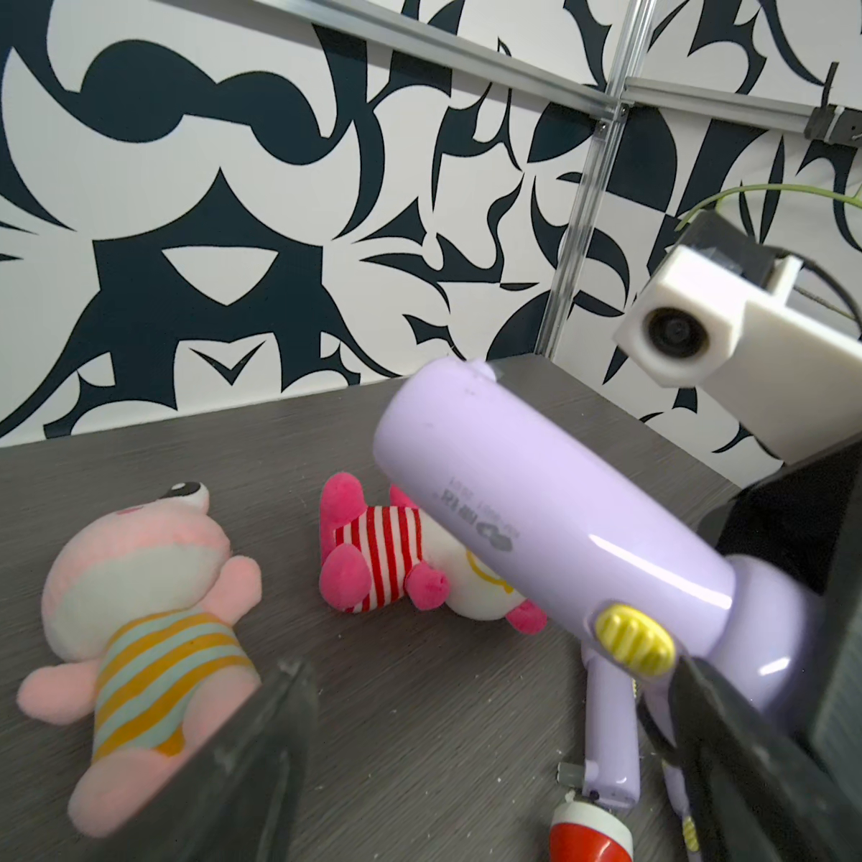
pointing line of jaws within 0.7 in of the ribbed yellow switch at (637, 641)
No.
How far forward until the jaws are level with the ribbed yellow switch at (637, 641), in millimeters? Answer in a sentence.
The remaining forward travel before the fingers are even with the ribbed yellow switch at (637, 641) is 7 mm.
